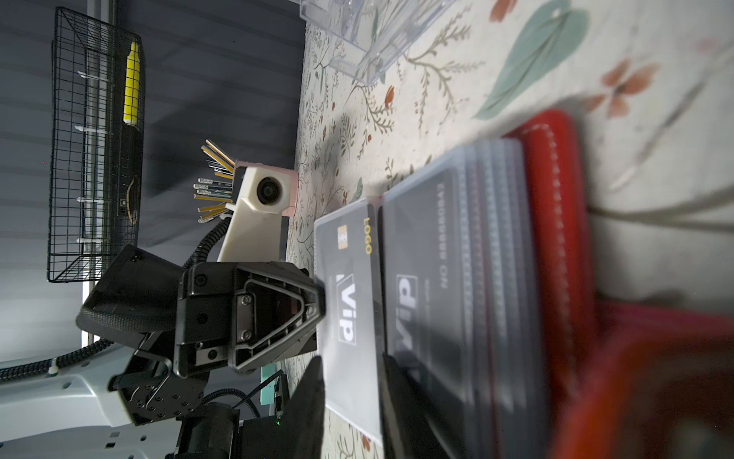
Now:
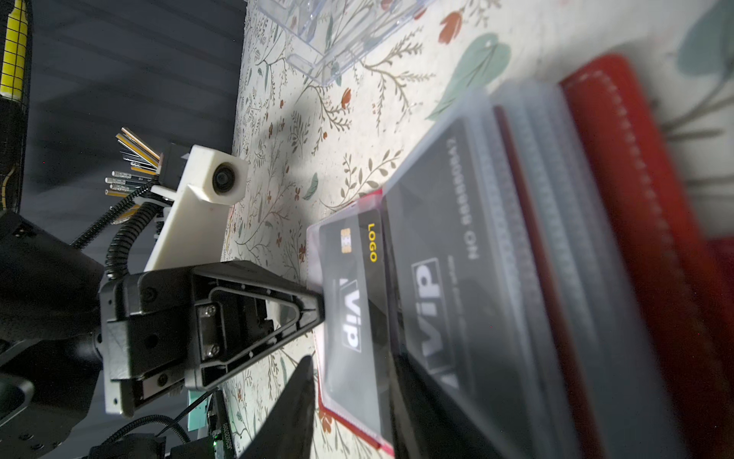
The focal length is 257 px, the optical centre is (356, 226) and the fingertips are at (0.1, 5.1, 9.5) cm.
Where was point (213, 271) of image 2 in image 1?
[250, 266]
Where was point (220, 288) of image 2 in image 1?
[251, 280]
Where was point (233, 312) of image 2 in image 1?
[267, 305]
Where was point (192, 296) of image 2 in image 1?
[235, 286]
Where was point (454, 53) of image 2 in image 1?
[508, 33]
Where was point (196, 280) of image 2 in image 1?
[238, 273]
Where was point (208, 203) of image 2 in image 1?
[258, 212]
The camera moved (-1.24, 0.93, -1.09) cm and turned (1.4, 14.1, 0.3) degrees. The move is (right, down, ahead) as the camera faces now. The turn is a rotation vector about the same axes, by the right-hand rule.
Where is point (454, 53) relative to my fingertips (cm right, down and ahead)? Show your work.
Same point in image 1: (508, 33)
Lens distortion: small
Without the rotation = (508, 33) rotated by (-1.4, -14.1, -0.3) degrees = (430, 61)
Parallax in x = 430 - 454 = -24 px
Pixels from centre = 430 - 356 = 74 px
Depth = (focal length × move right - pixels from centre × move ahead) / parallax = (257 × (-1.24) - 74 × (-1.09)) / (-24) = (-318.68 - (-80.66)) / (-24) = -238.02 / (-24) = 9.9 cm
Right of the camera ≈ 3.8 cm
Down from the camera ≈ -6.2 cm
From the fingertips = (right, down, depth) - fingertips = (3.8, -6.2, 9.9) - (0.1, 5.1, 9.5) = (3.7, -11.3, 0.4) cm
Is that point where the fingertips would close? no
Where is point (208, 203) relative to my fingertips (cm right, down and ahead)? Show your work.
Same point in image 1: (258, 212)
Lens distortion: small
Without the rotation = (258, 212) rotated by (-1.4, -14.1, -0.3) degrees = (176, 218)
Parallax in x = 176 - 208 = -32 px
Pixels from centre = 176 - 356 = -180 px
Depth = (focal length × move right - pixels from centre × move ahead) / parallax = (257 × (-1.24) - (-180) × (-1.09)) / (-32) = (-318.68 - 196.2) / (-32) = -514.88 / (-32) = 16.1 cm
Right of the camera ≈ -9.2 cm
Down from the camera ≈ -1.3 cm
From the fingertips = (right, down, depth) - fingertips = (-9.2, -1.3, 16.1) - (0.1, 5.1, 9.5) = (-9.3, -6.4, 6.6) cm
Is that point where the fingertips would close? no
